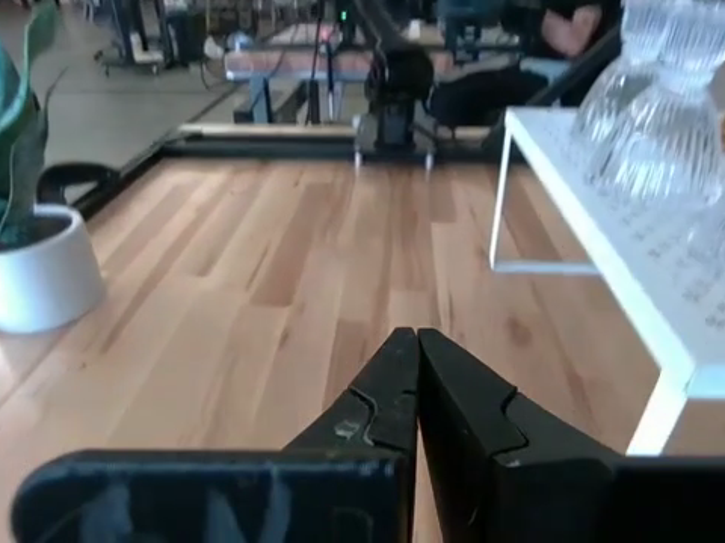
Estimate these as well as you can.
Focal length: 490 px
From the viewpoint of this photo, the surface at (x=124, y=237) is 0.564 metres away.
Along the camera's viewing axis, the surface at (x=191, y=165) is 0.774 metres out.
The camera sees the surface at (x=698, y=302) at a depth of 0.178 metres.
Relative to the camera, the surface at (x=449, y=483) sits at a depth of 0.078 metres.
Measured from the camera, the surface at (x=26, y=160) is 0.373 metres away.
distance from the surface at (x=115, y=267) to the surface at (x=449, y=483) is roughly 0.509 metres
